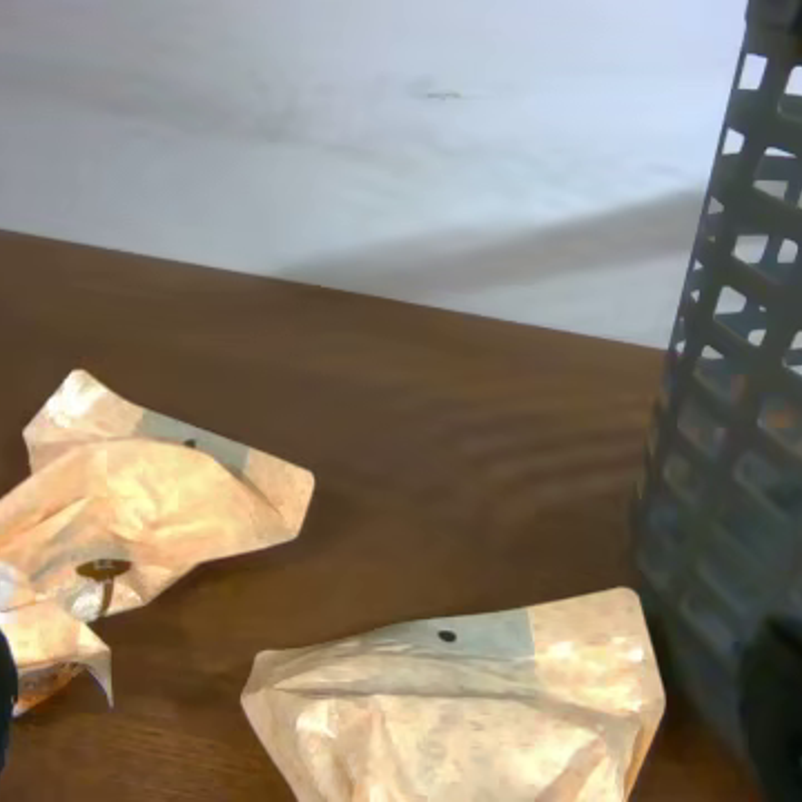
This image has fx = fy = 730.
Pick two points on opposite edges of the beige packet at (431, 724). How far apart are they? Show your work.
Actual size ≈ 14.0 cm
Opposite edges: (269, 751), (662, 687)
Apparent size = √((662 − 269)² + (751 − 687)²) = 398 px
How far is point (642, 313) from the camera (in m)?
0.615
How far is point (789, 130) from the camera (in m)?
0.205
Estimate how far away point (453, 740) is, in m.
0.215
